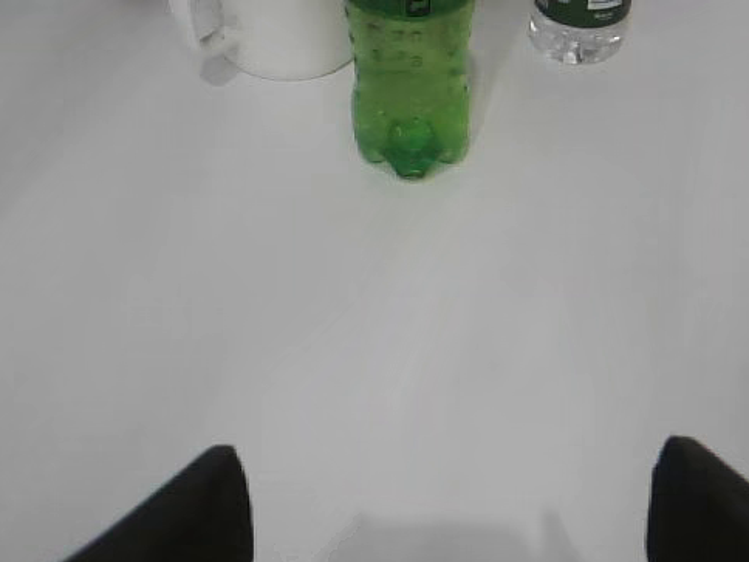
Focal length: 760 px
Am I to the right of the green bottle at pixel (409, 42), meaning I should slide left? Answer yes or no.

Yes

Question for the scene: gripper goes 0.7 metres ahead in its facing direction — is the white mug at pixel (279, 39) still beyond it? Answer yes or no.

No

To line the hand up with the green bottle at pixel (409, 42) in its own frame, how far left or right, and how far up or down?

1.5 centimetres to the left and 5.5 centimetres up

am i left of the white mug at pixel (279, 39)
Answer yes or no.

No

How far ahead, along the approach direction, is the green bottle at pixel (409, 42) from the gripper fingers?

25.0 centimetres

